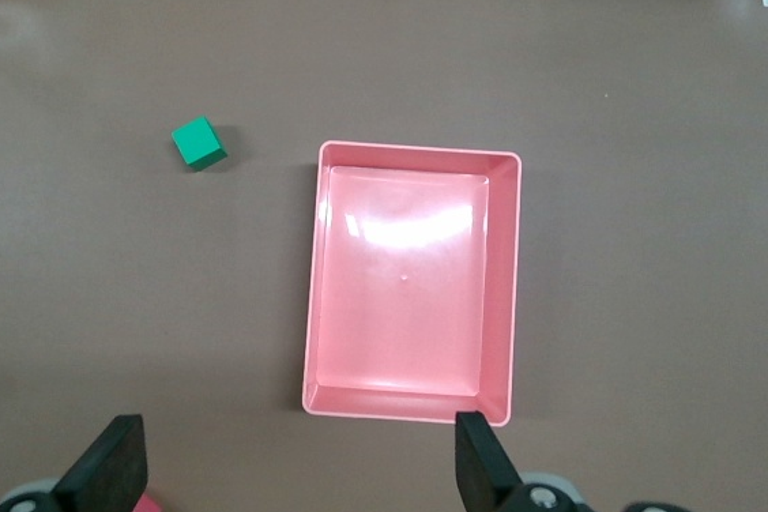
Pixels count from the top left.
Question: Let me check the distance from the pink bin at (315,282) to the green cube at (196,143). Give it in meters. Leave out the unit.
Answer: 0.237

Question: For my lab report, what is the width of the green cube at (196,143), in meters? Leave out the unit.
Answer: 0.055

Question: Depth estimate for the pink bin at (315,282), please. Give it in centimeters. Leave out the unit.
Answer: 65.7

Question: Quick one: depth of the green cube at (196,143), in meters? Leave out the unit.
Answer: 0.683

